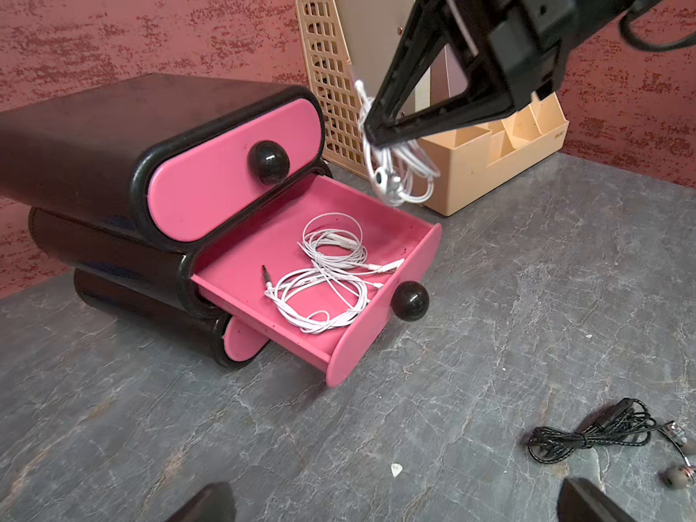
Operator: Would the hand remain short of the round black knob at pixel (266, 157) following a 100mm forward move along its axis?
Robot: yes
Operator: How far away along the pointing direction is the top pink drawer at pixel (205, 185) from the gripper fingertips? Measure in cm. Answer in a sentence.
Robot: Moving straight along its axis, the tool tip reaches the level of the top pink drawer at pixel (205, 185) after 18cm.
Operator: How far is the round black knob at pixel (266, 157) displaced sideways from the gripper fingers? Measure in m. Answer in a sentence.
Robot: To line the gripper up with the round black knob at pixel (266, 157), it needs to move 0.10m to the left.
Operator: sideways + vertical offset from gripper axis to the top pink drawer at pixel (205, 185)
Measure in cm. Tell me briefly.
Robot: Move the gripper 13cm to the left and 5cm up.
